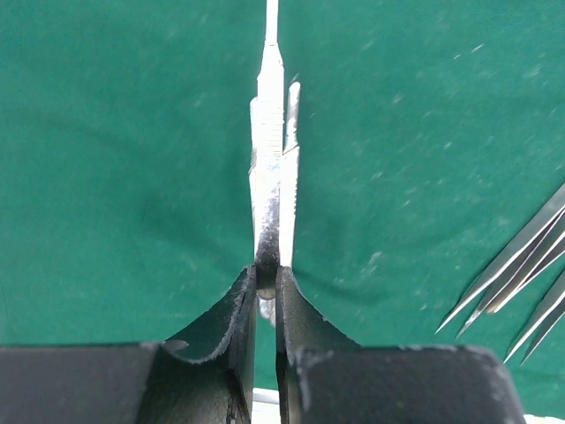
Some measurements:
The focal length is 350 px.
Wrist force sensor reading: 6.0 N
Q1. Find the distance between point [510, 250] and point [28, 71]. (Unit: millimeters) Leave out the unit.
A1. 262

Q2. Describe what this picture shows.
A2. A dark gripper holds a slim metal tool over a green surface, with more pointed metal tools lying at the right.

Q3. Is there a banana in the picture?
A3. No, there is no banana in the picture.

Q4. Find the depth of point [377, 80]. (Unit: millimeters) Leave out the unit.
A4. 158

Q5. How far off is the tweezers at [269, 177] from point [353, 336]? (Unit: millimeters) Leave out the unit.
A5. 136

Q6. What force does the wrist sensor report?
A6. The wrist sensor reports a force of 6.0 N.

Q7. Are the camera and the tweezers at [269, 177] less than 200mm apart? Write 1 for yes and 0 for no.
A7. 1

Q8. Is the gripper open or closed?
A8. Closed on a metal tool

